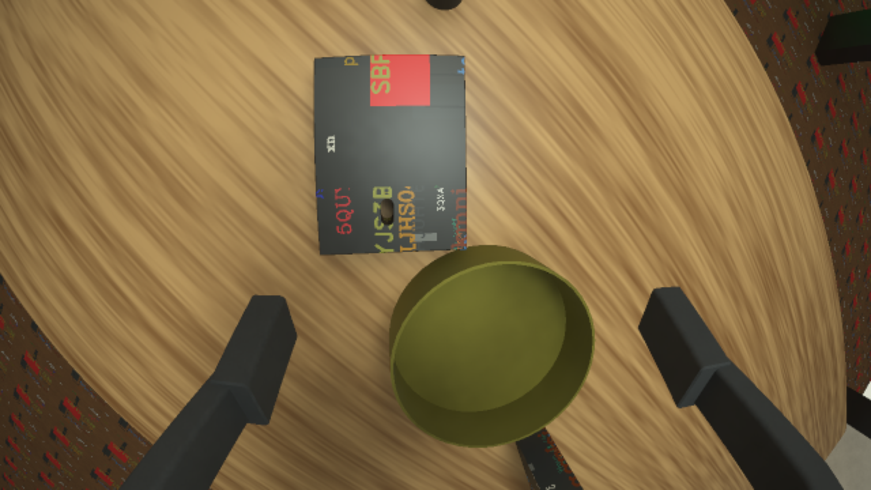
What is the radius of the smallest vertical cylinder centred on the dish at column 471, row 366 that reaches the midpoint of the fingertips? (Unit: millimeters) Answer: Around 61 millimetres.
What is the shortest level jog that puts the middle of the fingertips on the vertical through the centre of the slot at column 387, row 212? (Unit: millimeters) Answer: Around 29 millimetres.
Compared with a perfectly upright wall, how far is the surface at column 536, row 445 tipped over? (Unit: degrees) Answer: Around 0 deg.
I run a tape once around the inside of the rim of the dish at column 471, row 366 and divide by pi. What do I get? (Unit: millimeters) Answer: Around 100 millimetres.
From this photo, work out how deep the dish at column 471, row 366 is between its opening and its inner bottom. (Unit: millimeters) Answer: Around 33 millimetres.
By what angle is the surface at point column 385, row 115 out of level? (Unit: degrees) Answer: Around 0 deg.
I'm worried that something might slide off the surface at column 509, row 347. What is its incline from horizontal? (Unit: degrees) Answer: Around 0 deg.
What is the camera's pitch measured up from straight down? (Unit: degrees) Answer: Around 14 deg.
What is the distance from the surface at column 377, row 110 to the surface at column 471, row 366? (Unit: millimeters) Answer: Around 144 millimetres.
